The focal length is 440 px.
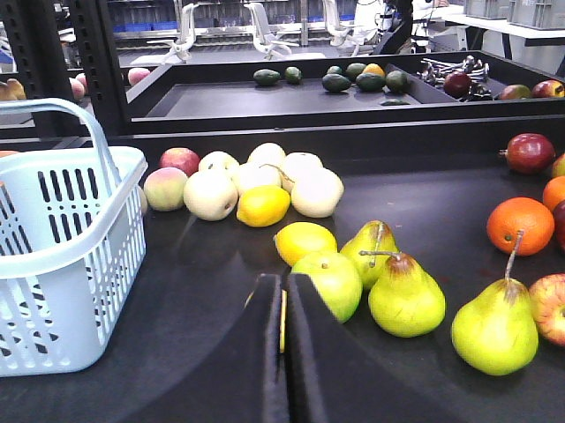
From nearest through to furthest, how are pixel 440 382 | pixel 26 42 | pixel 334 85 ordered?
pixel 440 382
pixel 26 42
pixel 334 85

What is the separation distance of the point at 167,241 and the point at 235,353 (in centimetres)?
61.5

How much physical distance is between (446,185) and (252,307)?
0.772 metres

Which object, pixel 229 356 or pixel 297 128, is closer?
pixel 229 356

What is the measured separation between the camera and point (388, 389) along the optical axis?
0.067m

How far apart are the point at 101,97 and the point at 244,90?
0.711 metres

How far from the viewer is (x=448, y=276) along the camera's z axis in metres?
0.559

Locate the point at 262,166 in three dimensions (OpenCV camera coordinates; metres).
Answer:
(-0.028, -0.053, 0.744)

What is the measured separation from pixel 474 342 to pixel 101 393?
352 millimetres

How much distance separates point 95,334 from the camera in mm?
436

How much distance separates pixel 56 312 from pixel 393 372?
0.318 m

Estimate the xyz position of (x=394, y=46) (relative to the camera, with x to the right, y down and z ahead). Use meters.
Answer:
(0.671, -0.889, 2.567)

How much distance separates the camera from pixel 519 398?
396mm

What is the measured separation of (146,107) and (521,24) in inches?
80.33

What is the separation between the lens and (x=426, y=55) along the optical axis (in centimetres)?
165.6

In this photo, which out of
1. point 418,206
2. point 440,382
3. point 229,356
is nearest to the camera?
point 229,356

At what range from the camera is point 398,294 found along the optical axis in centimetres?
44.3

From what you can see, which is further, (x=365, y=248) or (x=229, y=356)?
(x=365, y=248)

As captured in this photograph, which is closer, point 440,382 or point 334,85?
point 440,382

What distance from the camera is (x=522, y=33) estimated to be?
2168 millimetres

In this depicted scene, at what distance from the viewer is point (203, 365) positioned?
75 millimetres

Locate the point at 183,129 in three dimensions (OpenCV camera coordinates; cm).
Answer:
(-22.2, -15.7, 101.2)

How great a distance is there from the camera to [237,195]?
0.721 meters
